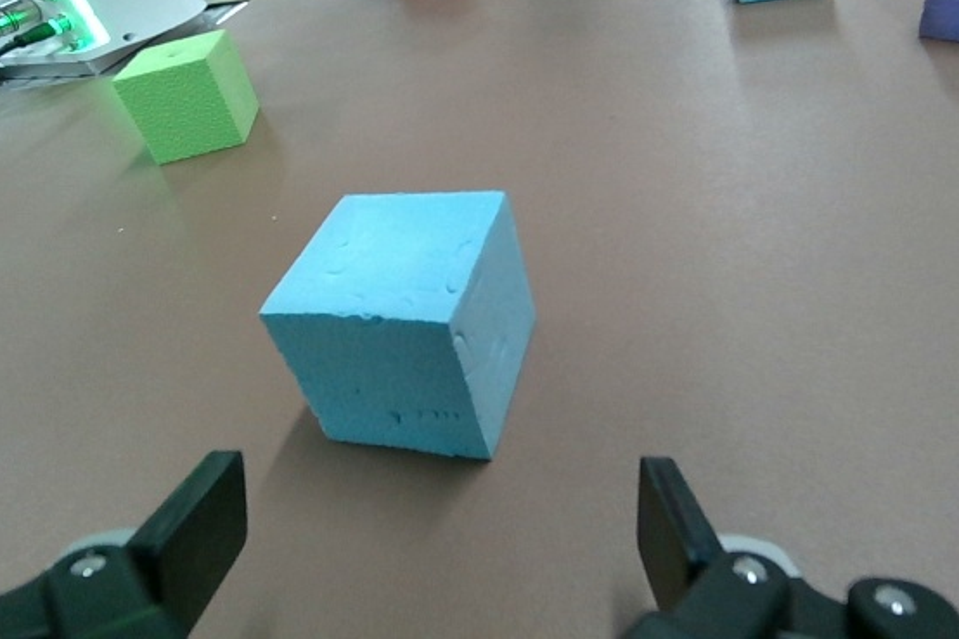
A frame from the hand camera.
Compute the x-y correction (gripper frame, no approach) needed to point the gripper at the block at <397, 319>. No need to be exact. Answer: 14 millimeters left, 33 millimeters up.
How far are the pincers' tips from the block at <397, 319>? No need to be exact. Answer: Approx. 41 millimeters.
